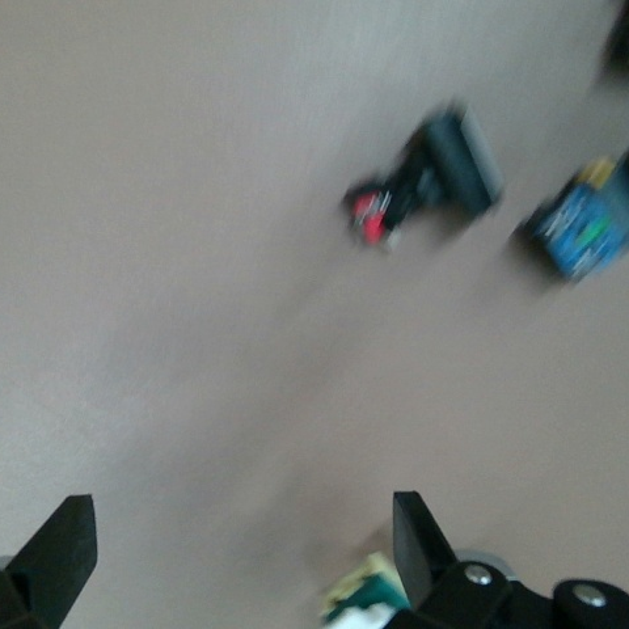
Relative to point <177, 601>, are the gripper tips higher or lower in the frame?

In the frame, the gripper tips appear higher than point <177, 601>.

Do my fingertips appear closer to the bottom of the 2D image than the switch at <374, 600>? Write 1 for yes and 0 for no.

0.

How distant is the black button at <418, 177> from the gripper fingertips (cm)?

The black button at <418, 177> sits 16 cm from the gripper's fingertips.

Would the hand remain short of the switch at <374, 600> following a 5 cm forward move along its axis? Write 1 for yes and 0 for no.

1

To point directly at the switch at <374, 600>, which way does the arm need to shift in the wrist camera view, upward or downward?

Judging by the wrist camera, the tool tip reaches alignment with the switch at <374, 600> by moving down.

